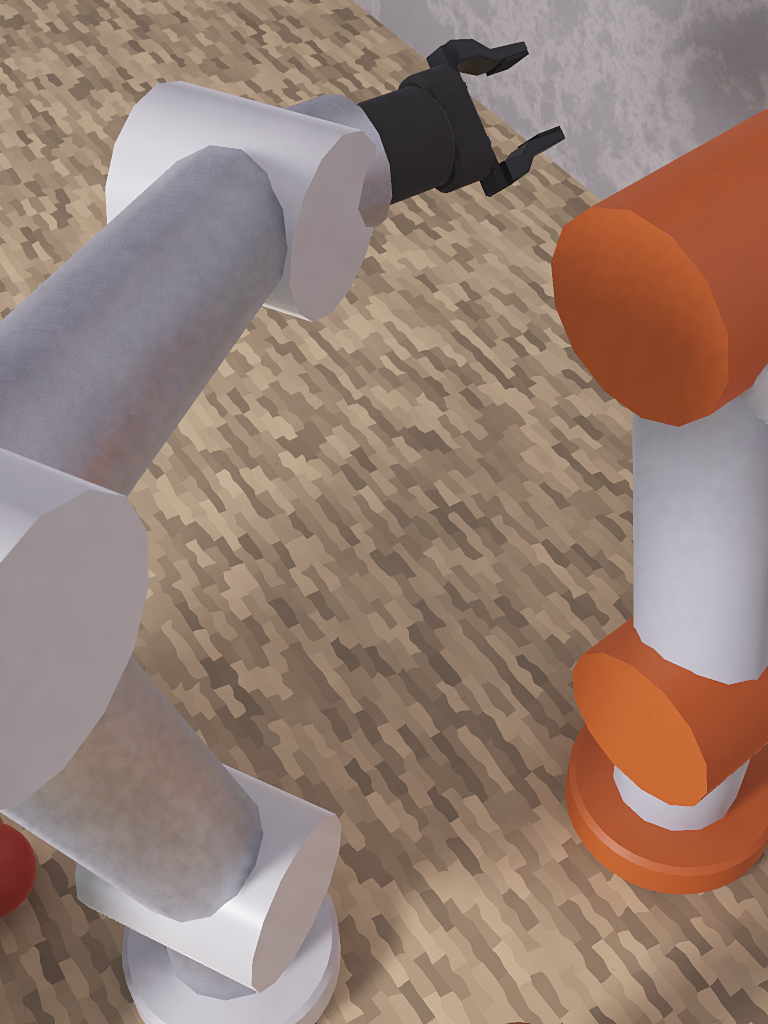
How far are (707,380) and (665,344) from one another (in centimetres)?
2.6

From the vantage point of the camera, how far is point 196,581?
1.070 metres

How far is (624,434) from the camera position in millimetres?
1168

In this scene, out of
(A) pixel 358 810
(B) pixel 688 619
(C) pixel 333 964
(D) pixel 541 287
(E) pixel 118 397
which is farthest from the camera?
(D) pixel 541 287

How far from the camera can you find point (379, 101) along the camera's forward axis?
2.500ft

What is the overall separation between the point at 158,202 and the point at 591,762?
19.61 inches

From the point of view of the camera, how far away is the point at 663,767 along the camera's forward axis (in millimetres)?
795

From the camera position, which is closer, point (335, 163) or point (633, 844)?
point (335, 163)

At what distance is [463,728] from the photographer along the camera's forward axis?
0.978 m

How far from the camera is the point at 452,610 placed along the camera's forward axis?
104.7 centimetres

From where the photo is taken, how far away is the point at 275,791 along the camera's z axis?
75.9cm

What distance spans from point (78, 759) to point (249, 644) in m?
0.544

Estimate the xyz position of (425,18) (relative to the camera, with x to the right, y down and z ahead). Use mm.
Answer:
(47, -558, 1529)

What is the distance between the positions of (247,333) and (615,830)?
0.599m

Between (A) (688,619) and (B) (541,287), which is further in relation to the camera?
(B) (541,287)

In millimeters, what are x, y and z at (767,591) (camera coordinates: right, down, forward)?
(206, 43, 727)

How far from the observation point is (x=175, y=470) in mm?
1148

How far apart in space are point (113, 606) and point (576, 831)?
565mm

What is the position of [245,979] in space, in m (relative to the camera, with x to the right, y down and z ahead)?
(-0.073, 0.248, 0.717)

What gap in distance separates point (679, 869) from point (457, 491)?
0.381 metres

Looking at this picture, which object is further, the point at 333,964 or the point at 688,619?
the point at 333,964

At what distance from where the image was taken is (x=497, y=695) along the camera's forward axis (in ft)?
3.268

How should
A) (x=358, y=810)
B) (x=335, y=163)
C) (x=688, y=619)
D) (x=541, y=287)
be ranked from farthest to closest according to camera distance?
1. (x=541, y=287)
2. (x=358, y=810)
3. (x=688, y=619)
4. (x=335, y=163)
